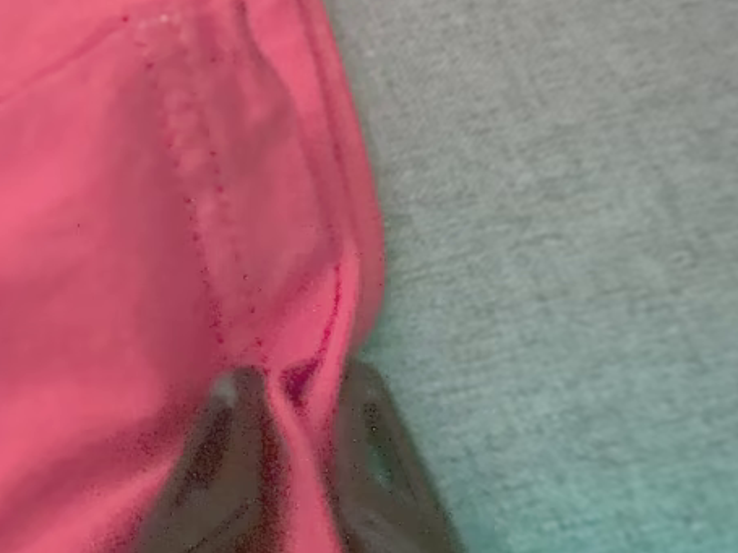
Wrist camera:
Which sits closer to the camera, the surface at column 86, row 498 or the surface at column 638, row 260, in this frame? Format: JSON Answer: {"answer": "surface at column 86, row 498"}
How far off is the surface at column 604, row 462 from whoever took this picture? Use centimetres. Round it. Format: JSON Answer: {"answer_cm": 9}
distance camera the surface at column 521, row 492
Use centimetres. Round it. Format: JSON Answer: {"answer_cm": 9}
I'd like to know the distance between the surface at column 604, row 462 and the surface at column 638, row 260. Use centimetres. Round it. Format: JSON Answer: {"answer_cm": 3}
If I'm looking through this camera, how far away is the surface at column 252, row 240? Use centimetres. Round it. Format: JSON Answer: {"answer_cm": 10}
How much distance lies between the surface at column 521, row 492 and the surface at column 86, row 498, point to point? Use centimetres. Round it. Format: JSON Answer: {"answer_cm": 5}
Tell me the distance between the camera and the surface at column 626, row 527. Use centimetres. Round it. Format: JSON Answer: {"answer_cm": 9}
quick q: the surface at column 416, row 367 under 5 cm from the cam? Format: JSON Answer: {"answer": false}
